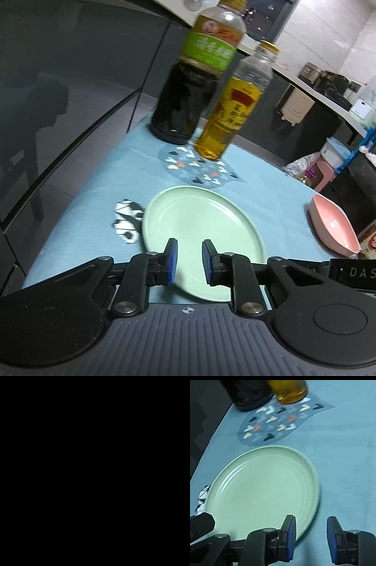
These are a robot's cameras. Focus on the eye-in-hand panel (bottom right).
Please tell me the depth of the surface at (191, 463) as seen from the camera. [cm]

Approximately 47.5 cm

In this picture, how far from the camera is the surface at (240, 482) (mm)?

Approximately 277 mm

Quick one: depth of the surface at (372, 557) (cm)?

Approximately 7.1 cm

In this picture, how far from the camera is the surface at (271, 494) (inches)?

Approximately 9.9 in

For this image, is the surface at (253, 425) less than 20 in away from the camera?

Yes

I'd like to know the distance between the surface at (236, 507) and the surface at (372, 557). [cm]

Approximately 20.9 cm

